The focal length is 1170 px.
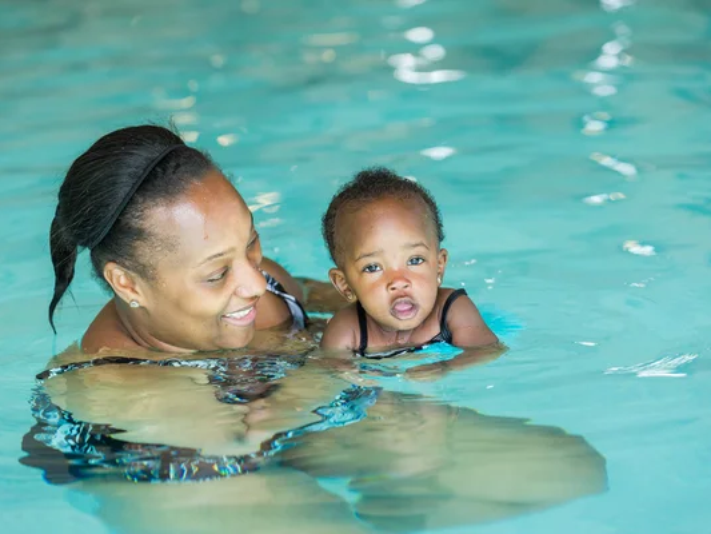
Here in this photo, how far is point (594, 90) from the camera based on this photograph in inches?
289

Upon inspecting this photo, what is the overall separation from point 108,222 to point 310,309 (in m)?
1.43

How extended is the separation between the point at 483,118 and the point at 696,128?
1240mm

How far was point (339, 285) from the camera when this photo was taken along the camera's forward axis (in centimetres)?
423

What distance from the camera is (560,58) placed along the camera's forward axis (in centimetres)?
805

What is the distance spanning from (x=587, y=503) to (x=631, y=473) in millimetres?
229

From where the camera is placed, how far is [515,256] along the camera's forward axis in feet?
16.8

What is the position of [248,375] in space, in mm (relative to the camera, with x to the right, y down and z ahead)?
(-340, 346, 3725)

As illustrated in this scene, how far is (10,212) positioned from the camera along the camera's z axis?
596 cm

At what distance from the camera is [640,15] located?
8.90 m

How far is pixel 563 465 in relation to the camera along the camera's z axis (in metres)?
3.20

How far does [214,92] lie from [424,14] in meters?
2.39

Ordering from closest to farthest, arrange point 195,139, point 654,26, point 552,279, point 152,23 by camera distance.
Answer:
point 552,279 → point 195,139 → point 654,26 → point 152,23

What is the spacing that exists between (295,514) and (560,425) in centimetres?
93

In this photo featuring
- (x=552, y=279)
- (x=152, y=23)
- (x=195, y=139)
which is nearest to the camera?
(x=552, y=279)

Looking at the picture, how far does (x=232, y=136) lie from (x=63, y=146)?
3.30 feet

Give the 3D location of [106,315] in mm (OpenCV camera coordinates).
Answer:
(-830, 162, 3893)

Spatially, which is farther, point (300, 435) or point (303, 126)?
point (303, 126)

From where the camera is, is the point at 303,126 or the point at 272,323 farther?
the point at 303,126

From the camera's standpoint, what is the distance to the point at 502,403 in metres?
3.73

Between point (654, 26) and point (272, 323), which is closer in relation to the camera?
point (272, 323)

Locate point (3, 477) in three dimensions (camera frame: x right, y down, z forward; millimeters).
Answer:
(-1057, 631, 3514)

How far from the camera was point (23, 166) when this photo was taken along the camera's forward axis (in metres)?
6.68
